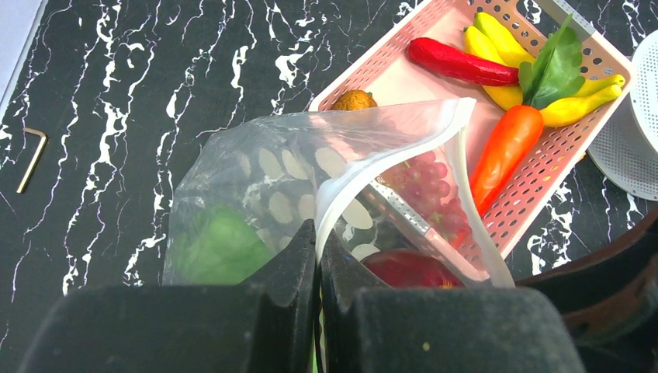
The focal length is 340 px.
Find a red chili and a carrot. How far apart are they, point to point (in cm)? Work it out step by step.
Red chili: pixel (441, 58), depth: about 36.7 cm
Carrot: pixel (517, 130), depth: about 34.9 cm
Difference across the image: about 10.9 cm
Depth difference = 36.7 - 34.9 = 1.8 cm
Distance = sqrt(difference across the image^2 + depth difference^2) = sqrt(10.9^2 + 1.8^2) = 11.0 cm
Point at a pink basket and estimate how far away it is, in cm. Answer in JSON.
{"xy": [387, 74], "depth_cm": 38.8}
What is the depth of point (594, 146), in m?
0.409
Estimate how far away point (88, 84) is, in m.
0.337
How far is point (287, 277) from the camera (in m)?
0.085
